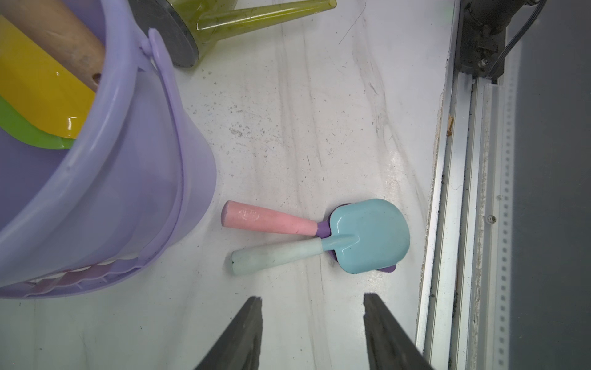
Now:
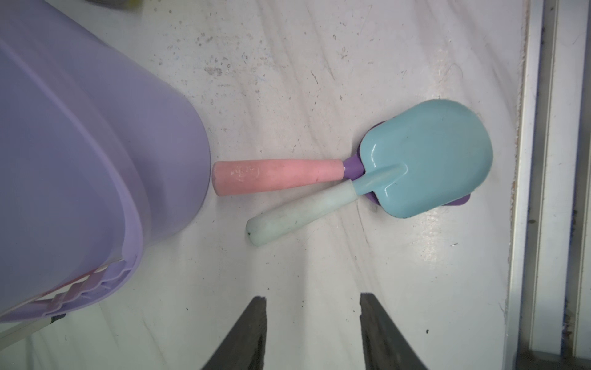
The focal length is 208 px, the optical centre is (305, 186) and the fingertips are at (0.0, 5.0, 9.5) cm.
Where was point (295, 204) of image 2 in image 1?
[275, 246]
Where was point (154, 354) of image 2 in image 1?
out of view
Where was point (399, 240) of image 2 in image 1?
[346, 292]
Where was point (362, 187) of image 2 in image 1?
[327, 244]
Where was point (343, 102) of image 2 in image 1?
[324, 182]
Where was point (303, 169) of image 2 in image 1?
[289, 222]
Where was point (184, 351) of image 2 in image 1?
out of view
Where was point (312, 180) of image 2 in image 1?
[293, 231]
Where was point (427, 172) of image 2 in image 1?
[370, 244]
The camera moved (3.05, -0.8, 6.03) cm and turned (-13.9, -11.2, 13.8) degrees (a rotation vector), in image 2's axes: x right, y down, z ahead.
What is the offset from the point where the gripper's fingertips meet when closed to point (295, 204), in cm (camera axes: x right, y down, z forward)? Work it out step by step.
Match in image 1: (275, 246)
Lens distortion: small
Without the rotation = (275, 246) rotated by (13.9, 11.2, -13.8) degrees = (325, 194)
Disparity in x = 325 - 295 = 30 px
Pixels from centre = 325 - 305 = 20 px
Depth = (focal length · move right - pixels from centre · move ahead) / disparity = (208 · 3.05 - 20 · 6.03) / 30 = (634.4 - 120.6) / 30 = 513.8 / 30 = 17.1 cm
Right of the camera = (x - centre x) · depth / focal length = (295 - 305) · 17.1 / 208 = -0.8 cm
Down from the camera = (y - centre y) · depth / focal length = (204 - 186) · 17.1 / 208 = 1.5 cm
From the fingertips = (right, down, depth) - fingertips = (-0.8, 1.5, 17.1) - (0.0, 5.0, 9.5) = (-0.8, -3.5, 7.6) cm
If I closed now, would that point be between the fingertips? no
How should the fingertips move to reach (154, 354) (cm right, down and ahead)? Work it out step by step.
Match in image 1: out of view, so can't triangulate
Depth by eye ≈ 22.6 cm
Right of the camera ≈ -16.5 cm
Down from the camera ≈ 17.2 cm
From the fingertips = (right, down, depth) - fingertips = (-16.5, 17.2, 22.6) - (0.0, 5.0, 9.5) = (-16.5, 12.2, 13.1) cm
If I closed now, would that point be between the fingertips? no
